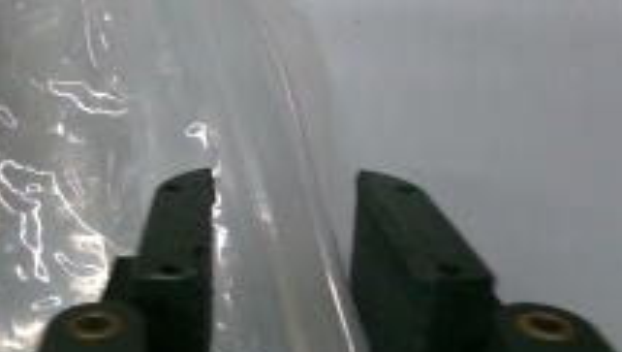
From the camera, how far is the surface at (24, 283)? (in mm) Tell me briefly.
The surface at (24, 283) is at a depth of 120 millimeters.
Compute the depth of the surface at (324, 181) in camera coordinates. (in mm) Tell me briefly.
The surface at (324, 181) has a depth from the camera of 135 millimeters.
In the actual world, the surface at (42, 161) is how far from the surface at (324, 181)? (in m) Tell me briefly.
Measured point to point, the surface at (42, 161) and the surface at (324, 181) are 0.07 meters apart.
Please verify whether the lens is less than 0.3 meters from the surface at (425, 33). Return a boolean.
True
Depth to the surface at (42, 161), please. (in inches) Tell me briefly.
Looking through the camera, the surface at (42, 161) is about 6 inches away.
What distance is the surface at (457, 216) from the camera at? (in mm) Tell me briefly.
Along the camera's viewing axis, the surface at (457, 216) is 130 millimeters out.
